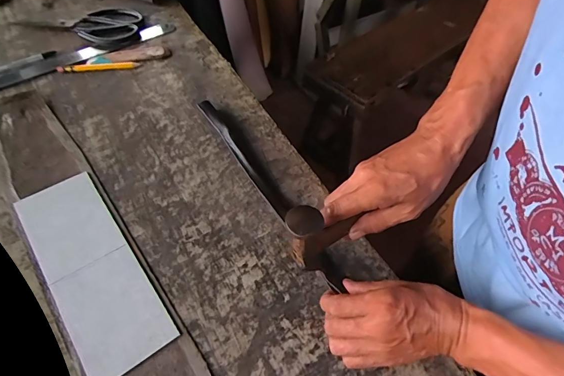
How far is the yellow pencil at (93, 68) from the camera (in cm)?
59.4
